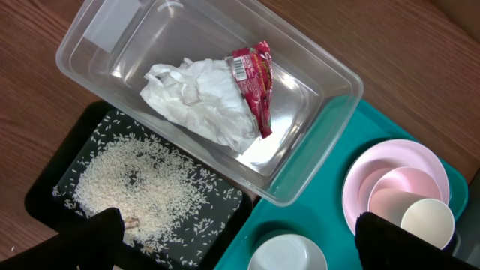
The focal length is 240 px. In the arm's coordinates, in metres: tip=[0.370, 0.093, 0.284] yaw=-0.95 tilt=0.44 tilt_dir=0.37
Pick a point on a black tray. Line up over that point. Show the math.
Black tray: pixel (46, 208)
Spot straight below the gripper: (219, 151)
Offset right in the picture ≈ -0.254 m
Offset up in the picture ≈ -0.087 m
Picture right, in the arm's axes = (cos(yaw), sin(yaw)) = (cos(-0.95), sin(-0.95)) = (0.582, -0.813)
Picture up, in the arm's axes = (-sin(yaw), cos(yaw)) = (0.813, 0.582)
Move = offset right · picture right + offset up · picture up = -0.254 · (0.582, -0.813) + (-0.087) · (0.813, 0.582) = (-0.219, 0.156) m
New position = tip + move = (0.370, 0.093) + (-0.219, 0.156) = (0.151, 0.249) m
Distance to move = √((-0.219)² + 0.156²) = 0.269 m
Lined up before moving (within 0.02 m)? 0.269 ≥ 0.02, so no
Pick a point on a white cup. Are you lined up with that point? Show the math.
White cup: pixel (415, 212)
Spot straight below the gripper: (219, 151)
Offset right in the picture ≈ 0.256 m
Offset up in the picture ≈ -0.072 m
Picture right, in the arm's axes = (cos(yaw), sin(yaw)) = (cos(-0.95), sin(-0.95)) = (0.582, -0.813)
Picture up, in the arm's axes = (-sin(yaw), cos(yaw)) = (0.813, 0.582)
Move = offset right · picture right + offset up · picture up = 0.256 · (0.582, -0.813) + (-0.072) · (0.813, 0.582) = (0.090, -0.250) m
New position = tip + move = (0.370, 0.093) + (0.090, -0.250) = (0.460, -0.157) m
Distance to move = √(0.090² + (-0.250)²) = 0.266 m
Lined up (within 0.02 m)? 0.266 ≥ 0.02, so no
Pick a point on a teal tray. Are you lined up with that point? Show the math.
Teal tray: pixel (312, 217)
Spot straight below the gripper: (219, 151)
Offset right in the picture ≈ 0.154 m
Offset up in the picture ≈ -0.111 m
Picture right, in the arm's axes = (cos(yaw), sin(yaw)) = (cos(-0.95), sin(-0.95)) = (0.582, -0.813)
Picture up, in the arm's axes = (-sin(yaw), cos(yaw)) = (0.813, 0.582)
Move = offset right · picture right + offset up · picture up = 0.154 · (0.582, -0.813) + (-0.111) · (0.813, 0.582) = (-0.001, -0.190) m
New position = tip + move = (0.370, 0.093) + (-0.001, -0.190) = (0.369, -0.097) m
Distance to move = √((-0.001)² + (-0.190)²) = 0.190 m
Lined up (within 0.02 m)? 0.190 ≥ 0.02, so no
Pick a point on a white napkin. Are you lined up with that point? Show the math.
White napkin: pixel (190, 92)
Spot straight below the gripper: (219, 151)
Offset right in the picture ≈ -0.041 m
Offset up in the picture ≈ 0.084 m
Picture right, in the arm's axes = (cos(yaw), sin(yaw)) = (cos(-0.95), sin(-0.95)) = (0.582, -0.813)
Picture up, in the arm's axes = (-sin(yaw), cos(yaw)) = (0.813, 0.582)
Move = offset right · picture right + offset up · picture up = -0.041 · (0.582, -0.813) + 0.084 · (0.813, 0.582) = (0.044, 0.082) m
New position = tip + move = (0.370, 0.093) + (0.044, 0.082) = (0.414, 0.175) m
Distance to move = √(0.044² + 0.082²) = 0.093 m
Lined up (within 0.02 m)? 0.093 ≥ 0.02, so no
